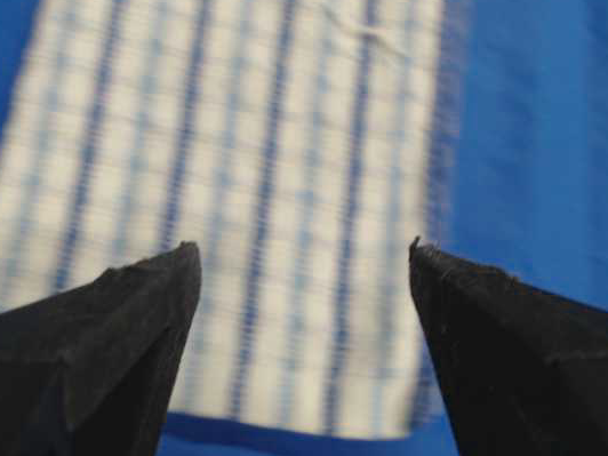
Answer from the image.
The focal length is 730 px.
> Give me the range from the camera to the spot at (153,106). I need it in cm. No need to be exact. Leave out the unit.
23
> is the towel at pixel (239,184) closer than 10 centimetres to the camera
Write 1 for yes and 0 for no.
0
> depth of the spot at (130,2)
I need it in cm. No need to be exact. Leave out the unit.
23
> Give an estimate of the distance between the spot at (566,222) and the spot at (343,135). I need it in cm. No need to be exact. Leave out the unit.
8
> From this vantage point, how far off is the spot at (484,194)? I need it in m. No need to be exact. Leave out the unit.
0.24
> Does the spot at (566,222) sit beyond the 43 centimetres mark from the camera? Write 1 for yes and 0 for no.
0
